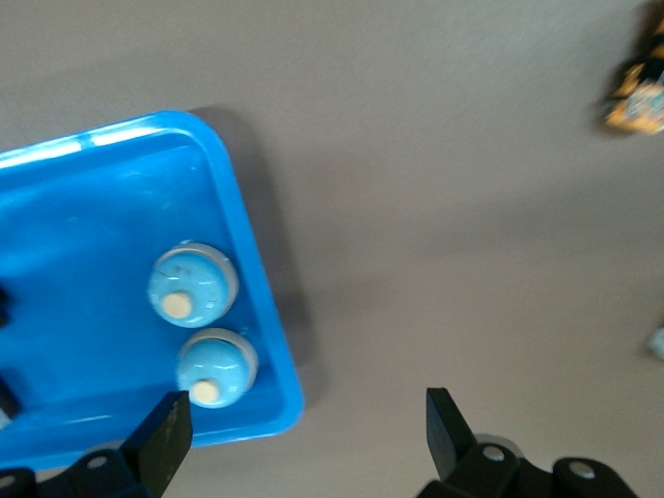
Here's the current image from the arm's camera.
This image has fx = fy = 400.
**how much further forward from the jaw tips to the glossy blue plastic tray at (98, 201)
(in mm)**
About 150 mm.

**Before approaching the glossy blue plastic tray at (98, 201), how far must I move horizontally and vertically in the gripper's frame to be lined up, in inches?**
Left 6.6 in and up 3.2 in.

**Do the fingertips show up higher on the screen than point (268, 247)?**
No.

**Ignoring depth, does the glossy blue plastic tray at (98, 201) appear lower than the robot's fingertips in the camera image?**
No.

